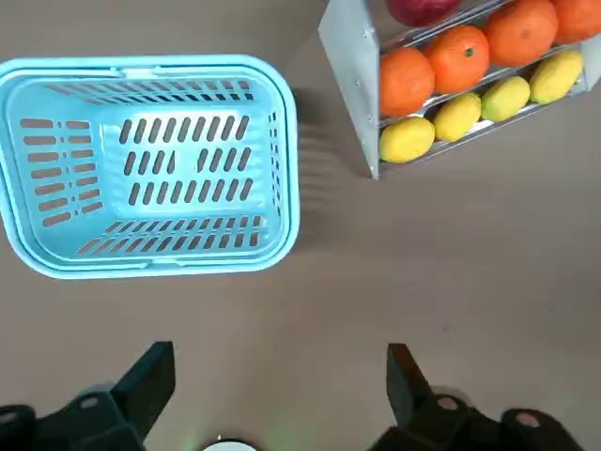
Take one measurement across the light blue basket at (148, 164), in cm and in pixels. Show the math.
Physical span ≈ 23.2 cm
Edge pixels: (146, 56), (151, 274)
Apparent span = sqrt((151 - 146)^2 + (274 - 56)^2) = 218 px
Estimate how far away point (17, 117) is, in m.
0.390
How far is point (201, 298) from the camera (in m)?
0.619
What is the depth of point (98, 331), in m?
0.622
